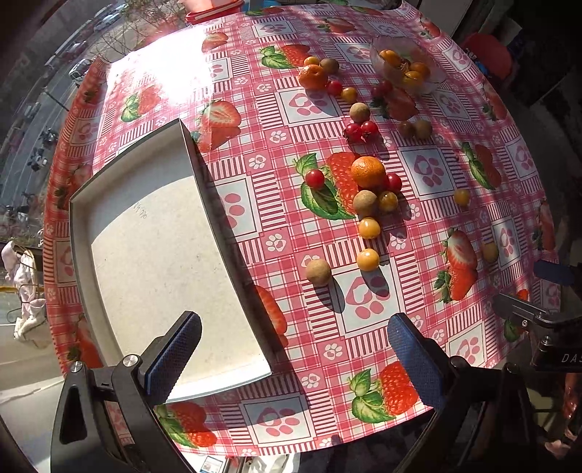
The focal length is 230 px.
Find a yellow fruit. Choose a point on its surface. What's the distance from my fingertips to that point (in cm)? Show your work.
Where the fingertips would meet: at (292, 306), depth ≈ 13.1 cm
Yellow fruit: at (368, 260), depth ≈ 20.5 cm
Ahead = object depth − fingertip depth = 20.5 − 13.1 = 7.4 cm
Right of the fingertips ≈ 7.2 cm
Down from the fingertips ≈ -2.3 cm
Total distance = √(ahead² + right² + down²) = √(7.4² + 7.2² + (-2.3)²) = 10.6 cm
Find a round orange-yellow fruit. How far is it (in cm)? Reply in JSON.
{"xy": [368, 173], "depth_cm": 20.0}
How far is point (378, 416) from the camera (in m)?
0.195
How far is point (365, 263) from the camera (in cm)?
20.6
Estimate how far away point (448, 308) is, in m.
0.215
